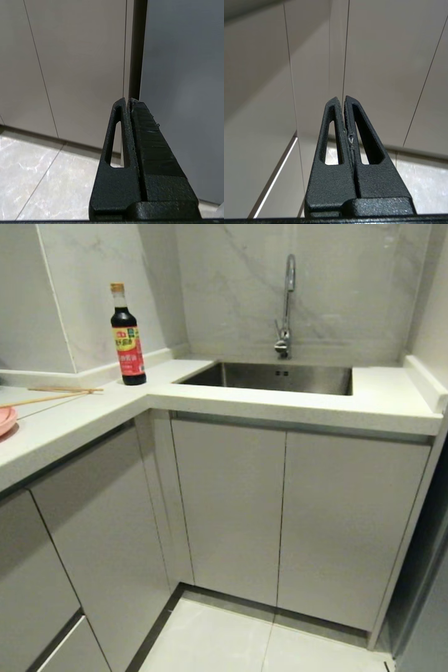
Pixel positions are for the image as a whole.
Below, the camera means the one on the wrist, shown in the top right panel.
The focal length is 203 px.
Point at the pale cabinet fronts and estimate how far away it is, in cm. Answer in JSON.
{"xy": [382, 62], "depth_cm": 77.1}
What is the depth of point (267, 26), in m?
0.345
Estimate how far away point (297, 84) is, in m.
0.527
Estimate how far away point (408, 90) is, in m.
0.813
